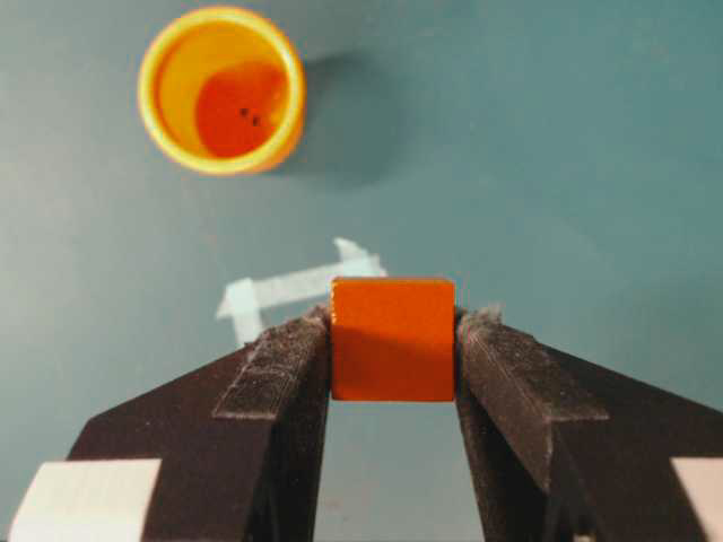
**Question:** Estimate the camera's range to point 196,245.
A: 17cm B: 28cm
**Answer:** B

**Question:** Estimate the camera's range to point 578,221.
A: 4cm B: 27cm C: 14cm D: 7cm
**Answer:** B

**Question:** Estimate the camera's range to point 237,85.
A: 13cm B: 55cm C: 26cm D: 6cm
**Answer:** C

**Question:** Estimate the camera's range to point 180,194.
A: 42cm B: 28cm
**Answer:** B

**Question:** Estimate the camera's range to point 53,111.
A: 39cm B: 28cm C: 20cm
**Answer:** B

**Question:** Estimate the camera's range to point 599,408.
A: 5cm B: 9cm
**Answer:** B

